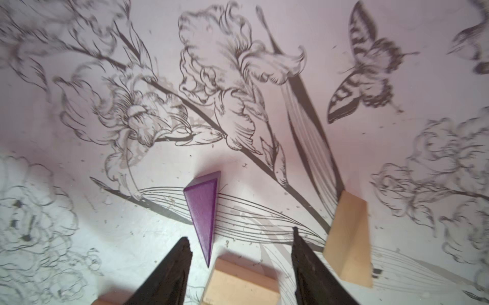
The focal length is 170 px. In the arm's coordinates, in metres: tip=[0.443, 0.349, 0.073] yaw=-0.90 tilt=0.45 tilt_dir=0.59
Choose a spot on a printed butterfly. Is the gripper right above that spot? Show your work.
Printed butterfly: pixel (377, 55)
Spot straight below the gripper: (239, 208)
Error right in the picture ≈ 0.119 m
Error up in the picture ≈ 0.126 m
Picture right, in the arm's axes = (cos(yaw), sin(yaw)) = (cos(-0.90), sin(-0.90)) = (0.622, -0.783)
Picture up, in the arm's axes = (-sin(yaw), cos(yaw)) = (0.783, 0.622)
Move = error right * picture right + error up * picture up = 0.119 * (0.622, -0.783) + 0.126 * (0.783, 0.622) = (0.173, -0.015) m
Target = tip + move = (0.443, 0.349) + (0.173, -0.015) = (0.616, 0.334) m
Distance to move = sqrt(0.173^2 + (-0.015)^2) = 0.174 m
Lined up (within 0.02 m)? 0.174 >= 0.02, so no
